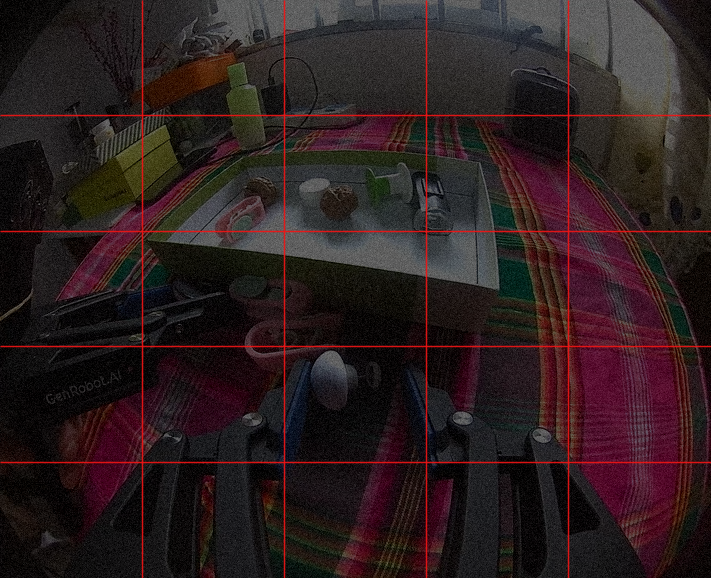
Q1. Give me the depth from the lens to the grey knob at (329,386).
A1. about 4.2 in

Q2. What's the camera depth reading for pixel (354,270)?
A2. about 4.9 in

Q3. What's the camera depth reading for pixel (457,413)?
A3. about 3.1 in

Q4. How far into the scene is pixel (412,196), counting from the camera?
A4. about 7.8 in

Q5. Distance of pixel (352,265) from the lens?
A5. about 4.9 in

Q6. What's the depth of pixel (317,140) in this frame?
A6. about 13.4 in

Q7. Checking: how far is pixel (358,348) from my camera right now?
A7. about 5.5 in

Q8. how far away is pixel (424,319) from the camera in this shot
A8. about 5.4 in

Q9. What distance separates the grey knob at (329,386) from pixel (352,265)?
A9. about 2.1 in

